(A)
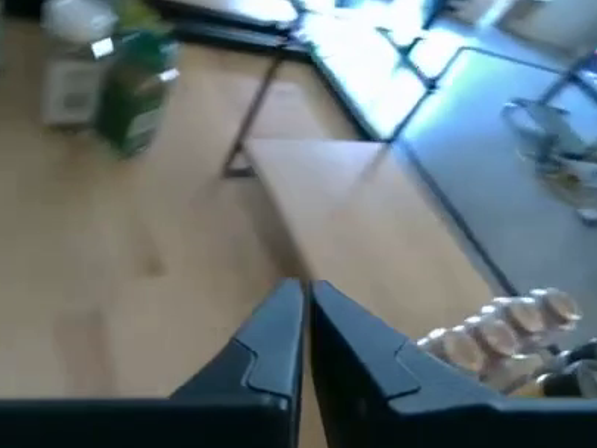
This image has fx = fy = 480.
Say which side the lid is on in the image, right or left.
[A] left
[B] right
A
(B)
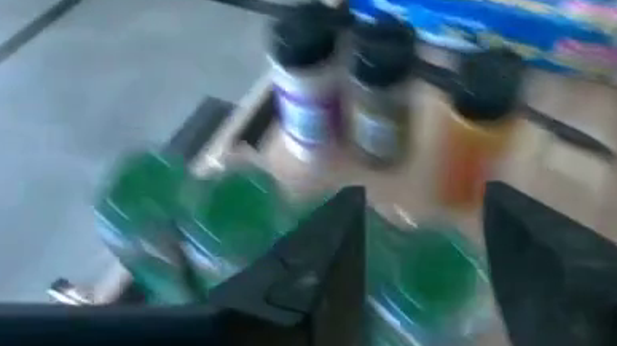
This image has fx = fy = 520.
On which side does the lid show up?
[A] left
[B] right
B
